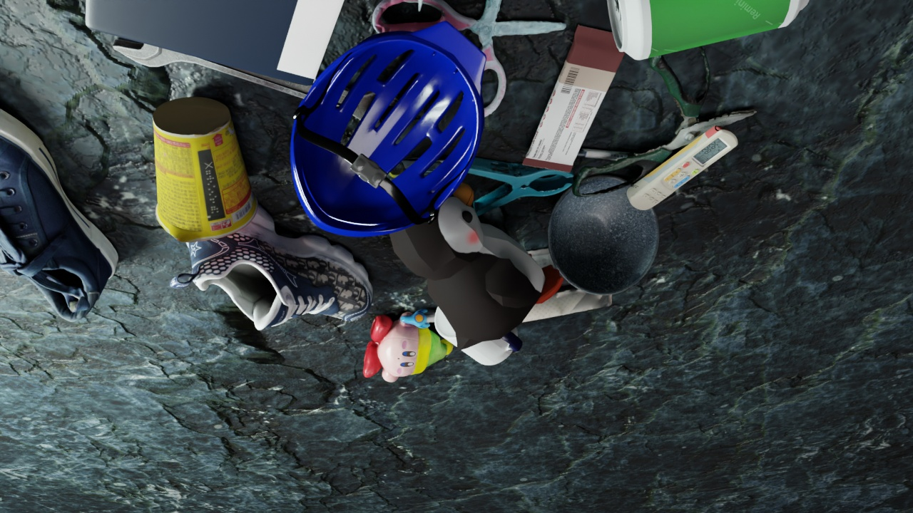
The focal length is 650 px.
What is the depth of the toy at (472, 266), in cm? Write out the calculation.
Endpoints: (440, 207), (522, 321)
Physical span ≈ 15.3 cm
Apparent span = √((522 − 440)² + (321 − 207)²) = 140 px
Depth = focal length × physical span / apparent span = 650 × 15.3 / 140 = 71.0 cm
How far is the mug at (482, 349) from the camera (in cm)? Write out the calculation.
Endpoints: (433, 317), (512, 353)
Physical span ≈ 11.9 cm
Apparent span = √((512 − 433)² + (353 − 317)²) = 87 px
Depth = focal length × physical span / apparent span = 650 × 11.9 / 87 = 88.9 cm
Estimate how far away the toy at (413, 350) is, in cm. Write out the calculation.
Endpoints: (366, 348), (453, 347)
Physical span ≈ 12.9 cm
Apparent span = √((453 − 366)² + (348 − 347)²) = 87 px
Depth = focal length × physical span / apparent span = 650 × 12.9 / 87 = 96.4 cm
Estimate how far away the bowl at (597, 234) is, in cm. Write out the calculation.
Endpoints: (603, 175), (603, 294)
Physical span ≈ 14.1 cm
Apparent span = 294 − 175 = 119 px
Depth = focal length × physical span / apparent span = 650 × 14.1 / 119 = 77.0 cm
